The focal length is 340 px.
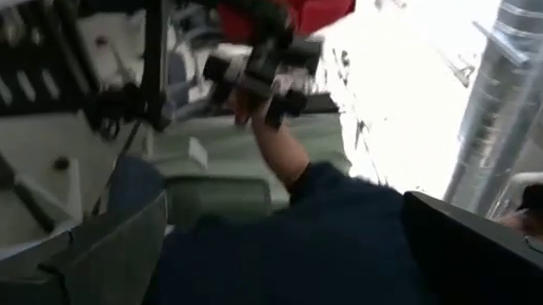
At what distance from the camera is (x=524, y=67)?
2.201m

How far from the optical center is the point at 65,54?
1.788 ft

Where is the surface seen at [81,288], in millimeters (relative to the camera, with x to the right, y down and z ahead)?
(-35, 25, 62)

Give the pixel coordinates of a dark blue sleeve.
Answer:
[313, 251]

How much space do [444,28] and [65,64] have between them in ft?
11.438

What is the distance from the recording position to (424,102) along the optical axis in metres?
3.534

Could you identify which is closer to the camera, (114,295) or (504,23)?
(114,295)

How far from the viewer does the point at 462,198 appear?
3.186 meters

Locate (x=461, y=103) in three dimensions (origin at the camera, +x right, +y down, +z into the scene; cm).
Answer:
(159.7, -41.2, 289.2)

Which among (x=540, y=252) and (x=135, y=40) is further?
(x=135, y=40)

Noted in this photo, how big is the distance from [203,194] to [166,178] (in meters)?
0.234

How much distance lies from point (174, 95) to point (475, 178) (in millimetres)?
2599

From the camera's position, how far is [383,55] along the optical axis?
13.515ft

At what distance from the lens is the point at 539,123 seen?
2564 mm

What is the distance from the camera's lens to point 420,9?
3.621 metres

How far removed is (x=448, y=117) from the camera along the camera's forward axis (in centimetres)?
320.2

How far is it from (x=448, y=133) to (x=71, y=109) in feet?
10.627

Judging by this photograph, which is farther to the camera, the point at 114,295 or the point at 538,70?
the point at 538,70
